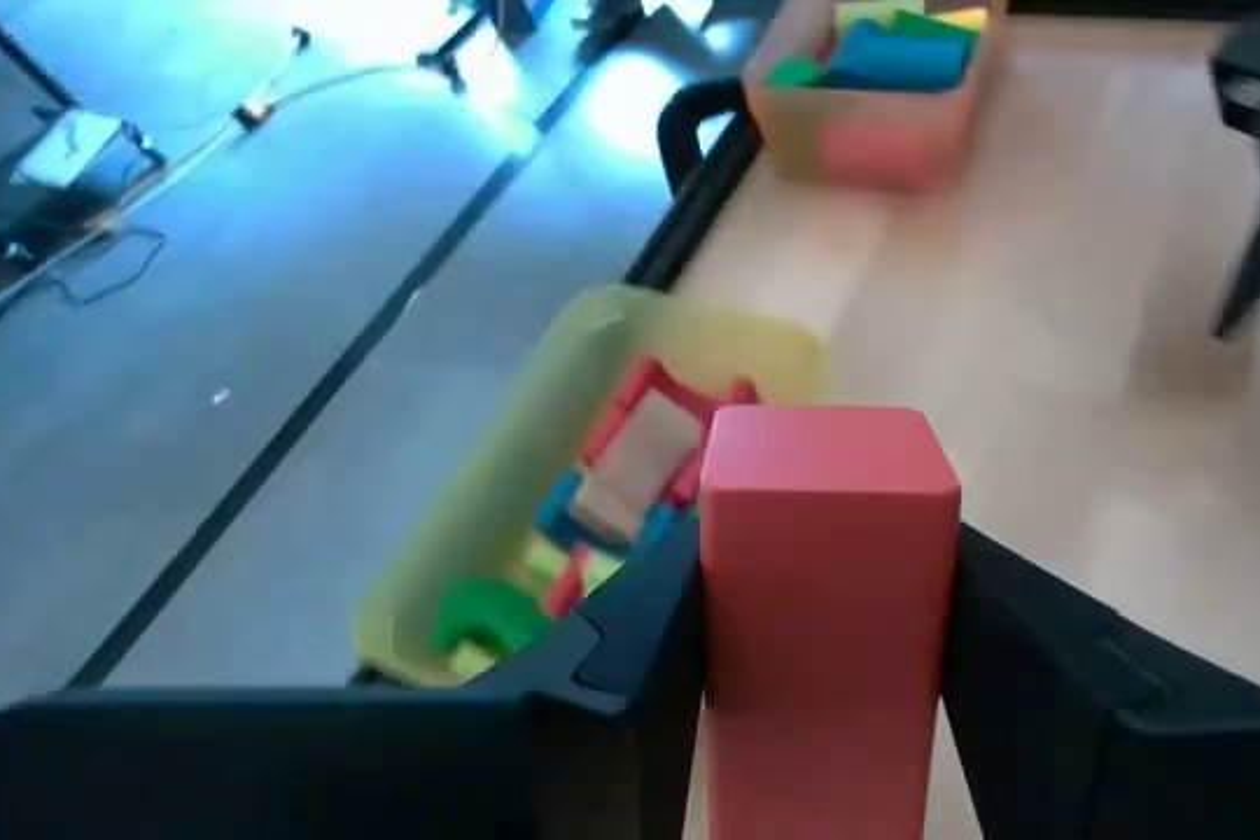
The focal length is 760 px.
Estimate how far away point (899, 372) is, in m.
0.368
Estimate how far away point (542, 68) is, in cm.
224.3
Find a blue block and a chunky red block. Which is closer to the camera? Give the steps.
Blue block: pixel (883, 59), depth ≈ 42.0 cm
Chunky red block: pixel (829, 491), depth ≈ 8.1 cm
Compare the depths: 8.1 < 42.0
Answer: chunky red block
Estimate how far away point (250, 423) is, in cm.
161.7
